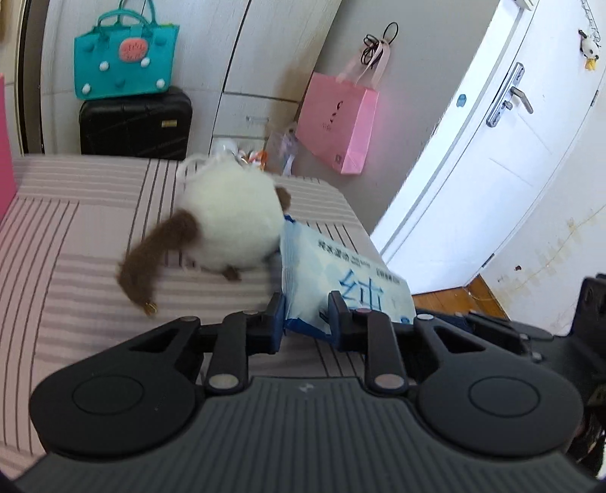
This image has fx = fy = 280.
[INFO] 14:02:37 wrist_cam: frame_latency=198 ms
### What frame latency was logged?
198 ms

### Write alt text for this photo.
A black gripper holds a pale blue and white packet above a striped surface, with a fluffy plush toy and colorful bags behind it.

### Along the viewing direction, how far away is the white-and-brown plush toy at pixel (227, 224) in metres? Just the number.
0.157

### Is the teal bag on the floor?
No, the teal bag is sitting on top of a black case.

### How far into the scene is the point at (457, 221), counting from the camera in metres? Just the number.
0.909

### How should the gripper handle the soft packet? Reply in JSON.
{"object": "soft packet", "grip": "gentle but firm", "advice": "Close the jaws slowly and avoid squeezing hard enough to burst or tear the wrapper."}

